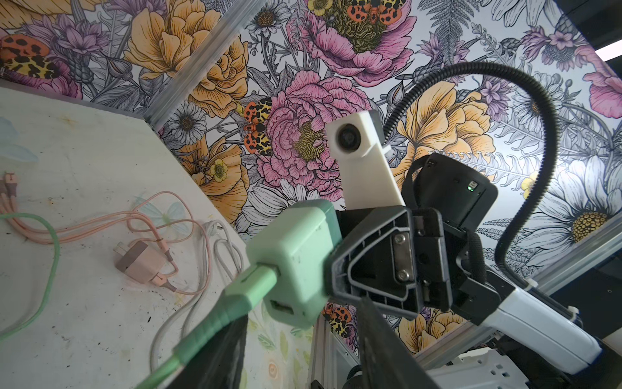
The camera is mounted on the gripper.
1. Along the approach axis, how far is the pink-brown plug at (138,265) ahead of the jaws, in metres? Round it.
Approx. 0.16m.
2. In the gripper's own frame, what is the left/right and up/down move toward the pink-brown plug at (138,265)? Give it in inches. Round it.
The gripper should go 9in left and 5in down.
